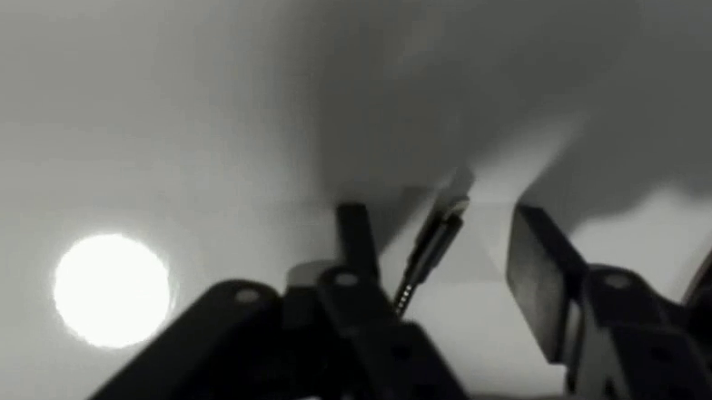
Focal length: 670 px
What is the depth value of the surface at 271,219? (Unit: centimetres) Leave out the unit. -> 17.0
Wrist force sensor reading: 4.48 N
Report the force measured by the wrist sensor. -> The wrist sensor measures a force of 4.48 N.
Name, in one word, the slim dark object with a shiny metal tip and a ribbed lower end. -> Connector
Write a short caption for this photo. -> A robot gripper's dark fingers reach toward a small item on a pale, shadowed surface.
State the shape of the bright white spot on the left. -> Round, like a circle
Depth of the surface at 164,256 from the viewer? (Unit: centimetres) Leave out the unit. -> 17.2
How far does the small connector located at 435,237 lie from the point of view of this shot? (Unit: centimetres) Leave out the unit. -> 17.0
